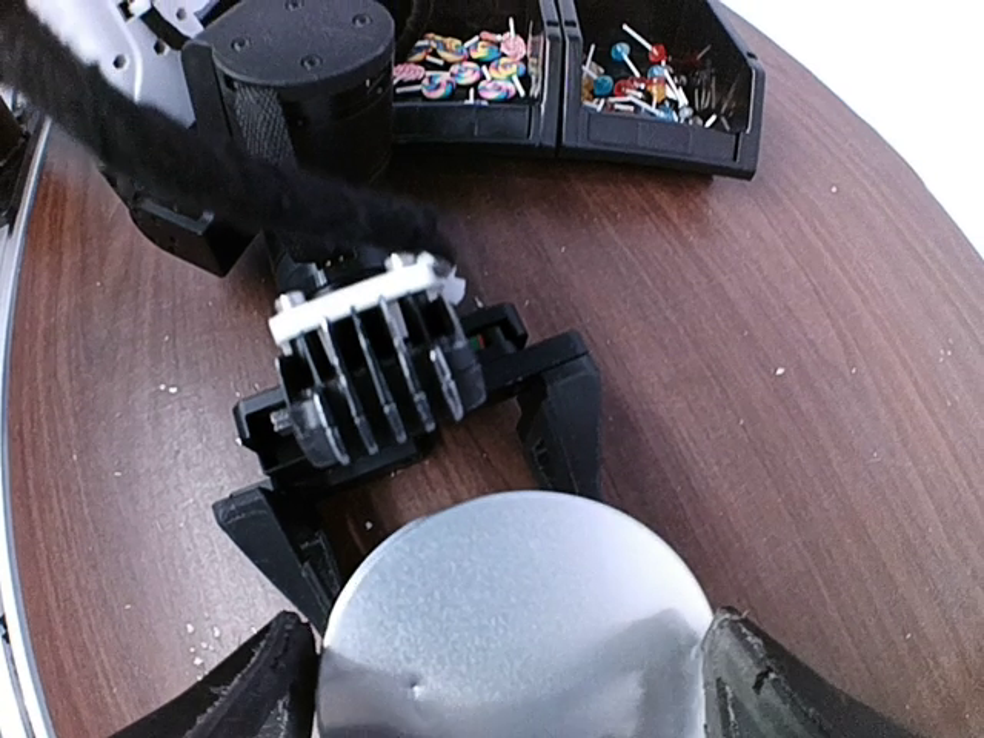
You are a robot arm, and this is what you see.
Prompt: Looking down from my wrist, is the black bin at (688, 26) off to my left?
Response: no

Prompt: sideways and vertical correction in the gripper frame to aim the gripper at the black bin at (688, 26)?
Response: 13.8 cm right and 19.3 cm up

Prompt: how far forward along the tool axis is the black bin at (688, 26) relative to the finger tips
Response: ~33.0 cm

